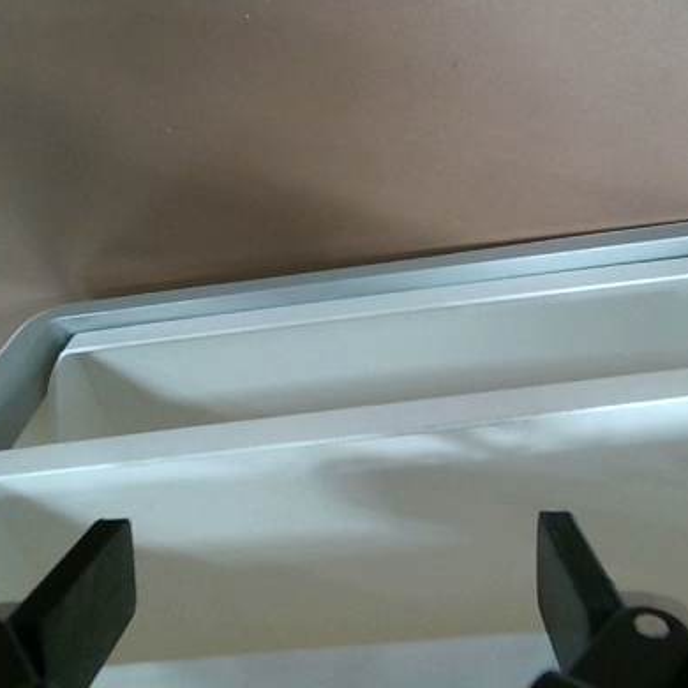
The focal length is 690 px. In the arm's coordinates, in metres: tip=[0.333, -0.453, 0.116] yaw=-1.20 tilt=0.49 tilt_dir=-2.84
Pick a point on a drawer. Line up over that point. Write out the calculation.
Drawer: pixel (411, 470)
Going straight down, the gripper lands at: (346, 449)
Offset right in the image ≈ 0.018 m
Offset up in the image ≈ -0.007 m
Image right, in the arm's axes = (cos(yaw), sin(yaw)) = (cos(-1.20), sin(-1.20)) = (0.362, -0.932)
Image up, in the arm's axes = (-sin(yaw), cos(yaw)) = (0.932, 0.362)
Move = offset right · image right + offset up · image up = 0.018 · (0.362, -0.932) + (-0.007) · (0.932, 0.362) = (0.000, -0.019) m
New position = tip + move = (0.333, -0.453) + (0.000, -0.019) = (0.333, -0.472) m
Length of the move = √(0.000² + (-0.019)²) = 0.019 m
Lined up to begin with (within 0.02 m)? 0.019 < 0.02, so yes
